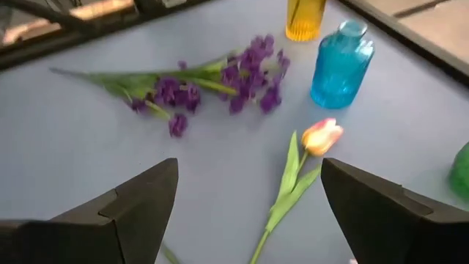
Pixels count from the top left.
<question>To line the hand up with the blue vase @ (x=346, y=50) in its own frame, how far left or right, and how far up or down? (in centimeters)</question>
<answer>right 12.0cm; up 4.4cm</answer>
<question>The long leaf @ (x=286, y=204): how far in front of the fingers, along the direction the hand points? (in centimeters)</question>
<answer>around 12.2cm</answer>
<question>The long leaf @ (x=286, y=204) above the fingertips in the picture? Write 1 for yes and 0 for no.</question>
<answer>0</answer>
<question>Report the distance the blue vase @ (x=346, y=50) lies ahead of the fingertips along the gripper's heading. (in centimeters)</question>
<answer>around 19.3cm</answer>
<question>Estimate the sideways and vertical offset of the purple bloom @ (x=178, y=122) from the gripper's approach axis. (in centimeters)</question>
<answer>left 9.0cm; down 5.6cm</answer>
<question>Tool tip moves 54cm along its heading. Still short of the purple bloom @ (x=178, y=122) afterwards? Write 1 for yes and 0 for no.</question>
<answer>0</answer>
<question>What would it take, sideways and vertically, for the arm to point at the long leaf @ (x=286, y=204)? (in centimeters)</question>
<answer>right 4.8cm; down 11.4cm</answer>
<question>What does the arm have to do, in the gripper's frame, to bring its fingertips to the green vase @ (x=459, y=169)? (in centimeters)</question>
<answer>right 22.2cm; down 6.8cm; forward 11.7cm</answer>
